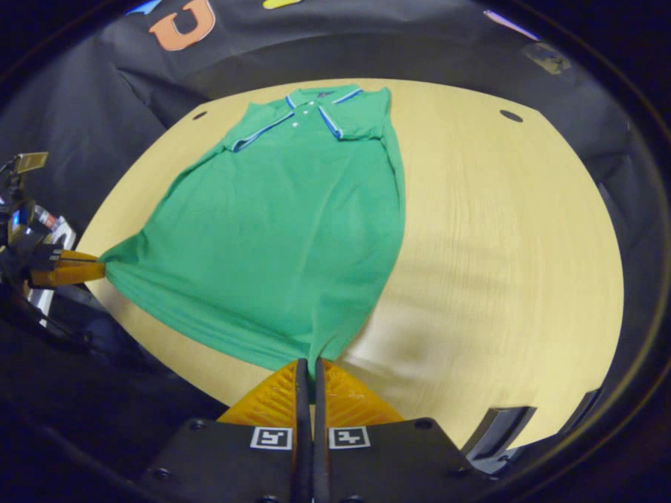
> the spot at (467, 338) vs the spot at (477, 137), which is further away
The spot at (477, 137).
> Taking depth into account, what's the distance between the spot at (477, 137) and the spot at (485, 399)? Roughly is fine.
Approximately 0.39m.
> Does the gap between the lens and the spot at (473, 155) exceed 0.1m? (yes/no)
Yes.
> Which sits in front relative to the camera, the spot at (485, 399) or the spot at (193, 223)?
The spot at (485, 399).
> What's the camera depth reading for the spot at (403, 412)? Roughly is fine.
Approximately 0.14m.
> For this image, determine the depth of the spot at (367, 116). Roughly is fine.
Approximately 0.34m.
